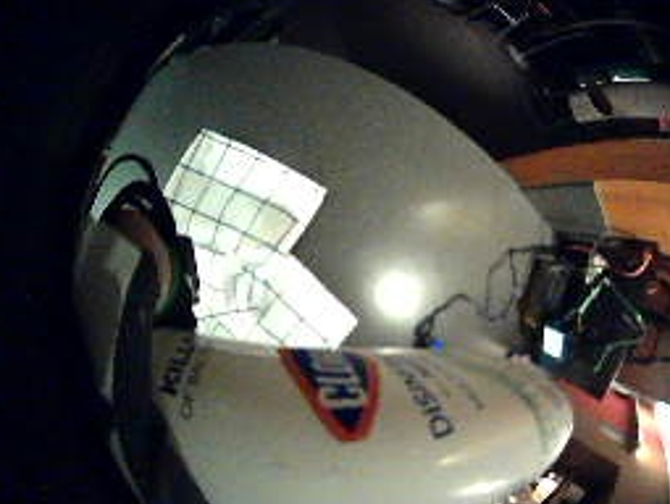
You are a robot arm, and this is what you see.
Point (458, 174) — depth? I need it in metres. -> 0.401
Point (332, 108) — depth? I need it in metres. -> 0.340
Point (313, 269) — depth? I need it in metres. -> 0.371
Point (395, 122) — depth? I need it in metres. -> 0.363
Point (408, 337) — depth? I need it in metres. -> 0.415
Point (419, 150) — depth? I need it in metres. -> 0.379
